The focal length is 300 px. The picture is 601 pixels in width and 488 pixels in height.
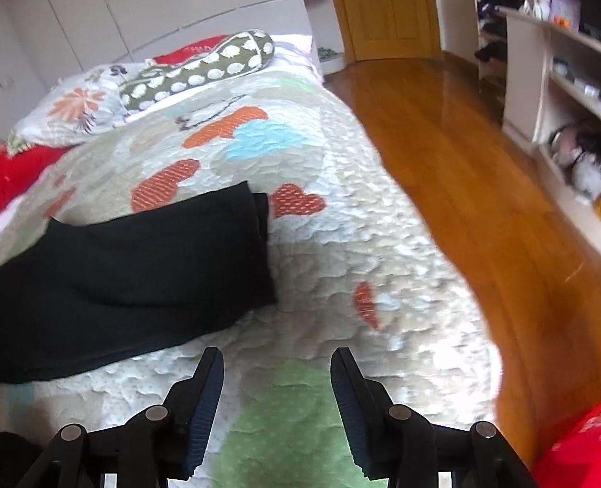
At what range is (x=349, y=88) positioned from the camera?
188.7cm

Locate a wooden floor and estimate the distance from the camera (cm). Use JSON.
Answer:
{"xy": [461, 170], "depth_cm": 107.7}

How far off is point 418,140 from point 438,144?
0.10 meters

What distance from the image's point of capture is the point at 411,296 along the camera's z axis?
0.580 ft

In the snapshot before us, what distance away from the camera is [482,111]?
4.711 feet

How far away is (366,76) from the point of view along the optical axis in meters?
2.07

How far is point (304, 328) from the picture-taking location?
0.530 ft

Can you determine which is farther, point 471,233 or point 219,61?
point 471,233

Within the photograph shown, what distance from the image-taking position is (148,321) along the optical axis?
16.8 centimetres

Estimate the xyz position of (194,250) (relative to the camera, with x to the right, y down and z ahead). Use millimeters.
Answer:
(-74, 4, 201)

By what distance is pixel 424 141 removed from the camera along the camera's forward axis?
126.6 cm

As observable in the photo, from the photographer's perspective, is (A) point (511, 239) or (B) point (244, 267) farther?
(A) point (511, 239)

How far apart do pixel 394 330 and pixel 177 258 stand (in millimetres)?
152

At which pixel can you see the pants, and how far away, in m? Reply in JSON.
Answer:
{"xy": [116, 281], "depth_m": 0.197}

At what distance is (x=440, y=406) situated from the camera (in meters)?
0.12

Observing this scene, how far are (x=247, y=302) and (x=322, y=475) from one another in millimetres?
108

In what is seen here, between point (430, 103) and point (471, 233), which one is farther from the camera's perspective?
point (430, 103)

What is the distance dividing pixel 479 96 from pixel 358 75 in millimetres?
957

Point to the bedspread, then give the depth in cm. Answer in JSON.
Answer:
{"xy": [318, 237], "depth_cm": 21.8}

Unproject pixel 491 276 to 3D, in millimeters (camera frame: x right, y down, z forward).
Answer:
(558, 76, 735)
